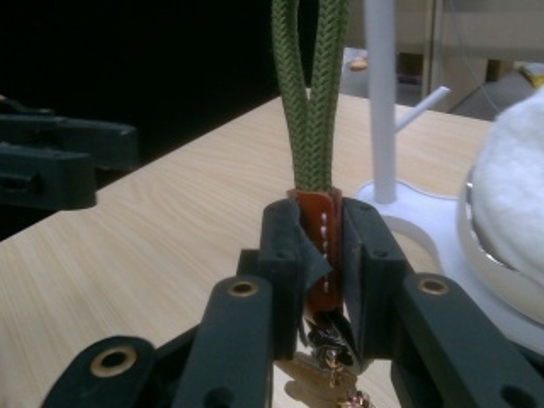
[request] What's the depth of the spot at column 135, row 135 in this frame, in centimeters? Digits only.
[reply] 20.0
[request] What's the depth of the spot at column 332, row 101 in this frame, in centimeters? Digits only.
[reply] 8.6
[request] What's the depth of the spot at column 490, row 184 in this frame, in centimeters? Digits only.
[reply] 19.7
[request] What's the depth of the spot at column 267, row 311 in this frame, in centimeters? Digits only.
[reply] 6.3
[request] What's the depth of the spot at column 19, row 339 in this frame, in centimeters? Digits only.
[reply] 30.7
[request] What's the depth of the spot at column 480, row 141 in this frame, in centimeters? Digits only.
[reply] 41.3
